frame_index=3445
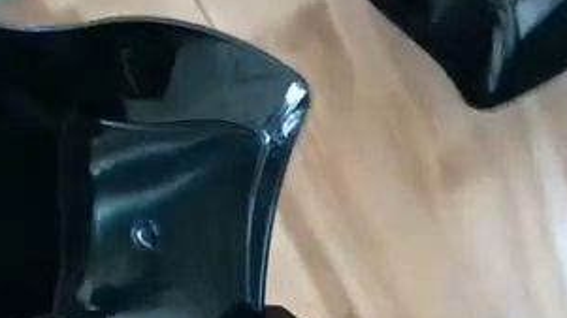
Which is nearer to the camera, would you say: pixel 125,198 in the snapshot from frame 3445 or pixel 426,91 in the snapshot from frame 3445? pixel 125,198 in the snapshot from frame 3445
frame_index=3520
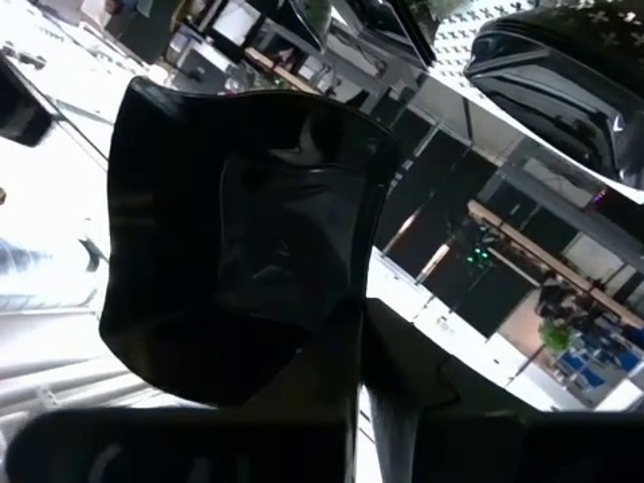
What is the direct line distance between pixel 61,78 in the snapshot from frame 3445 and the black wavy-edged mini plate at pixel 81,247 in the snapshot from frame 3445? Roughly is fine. about 3 cm
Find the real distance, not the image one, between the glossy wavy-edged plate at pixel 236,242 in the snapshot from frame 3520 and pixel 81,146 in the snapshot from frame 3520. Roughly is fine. about 422 cm
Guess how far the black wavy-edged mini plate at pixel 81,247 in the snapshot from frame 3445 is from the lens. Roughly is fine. about 12 cm
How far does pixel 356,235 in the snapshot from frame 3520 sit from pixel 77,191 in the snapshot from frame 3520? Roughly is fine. about 400 cm
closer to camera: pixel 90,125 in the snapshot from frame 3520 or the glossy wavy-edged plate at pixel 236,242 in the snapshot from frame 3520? the glossy wavy-edged plate at pixel 236,242 in the snapshot from frame 3520
